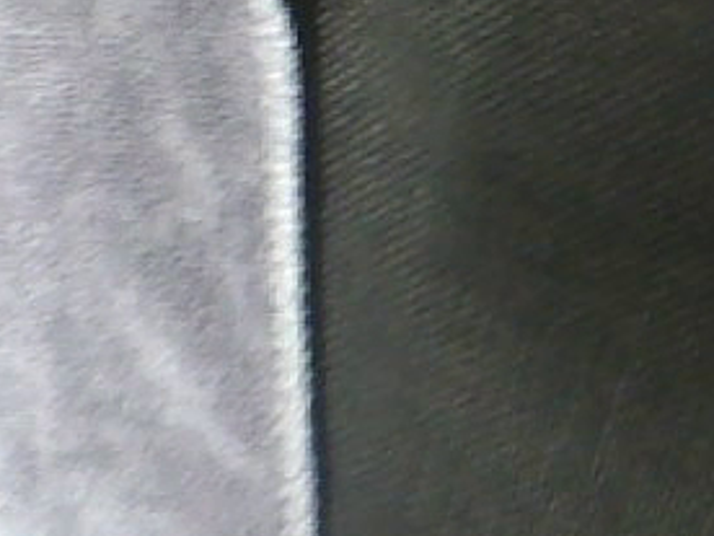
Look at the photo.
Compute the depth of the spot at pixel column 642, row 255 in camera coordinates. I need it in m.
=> 0.174
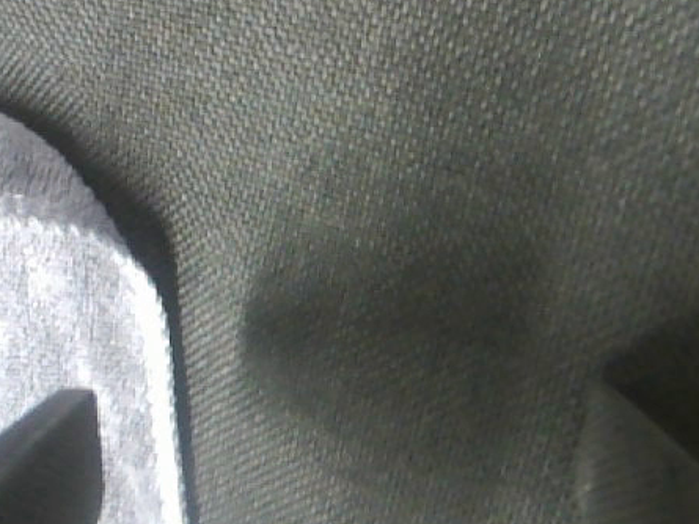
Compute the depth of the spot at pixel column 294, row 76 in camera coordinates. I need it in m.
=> 0.138
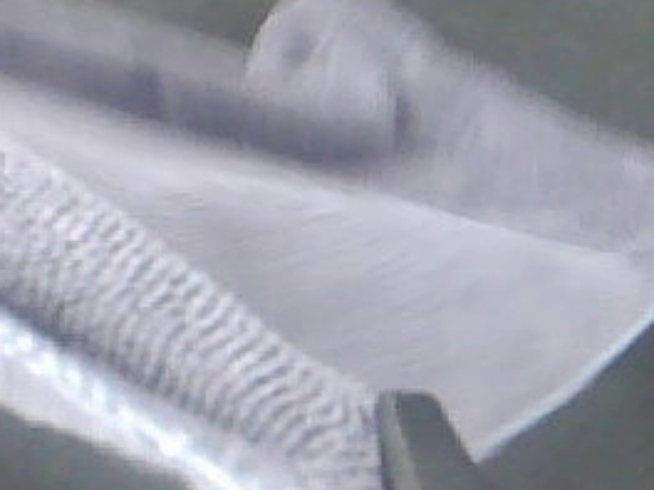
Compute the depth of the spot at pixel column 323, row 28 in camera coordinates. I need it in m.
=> 0.567
